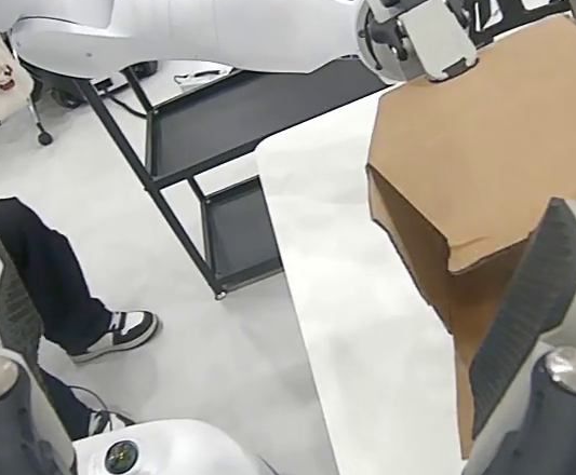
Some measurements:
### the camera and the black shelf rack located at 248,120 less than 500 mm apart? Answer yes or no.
no

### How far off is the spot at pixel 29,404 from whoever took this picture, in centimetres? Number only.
8.2

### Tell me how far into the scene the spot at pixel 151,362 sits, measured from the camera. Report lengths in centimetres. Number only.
114.8

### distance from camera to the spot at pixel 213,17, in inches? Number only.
15.2

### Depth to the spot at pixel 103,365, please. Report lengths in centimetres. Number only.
118.5

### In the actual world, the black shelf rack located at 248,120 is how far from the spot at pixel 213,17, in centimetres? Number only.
65.4

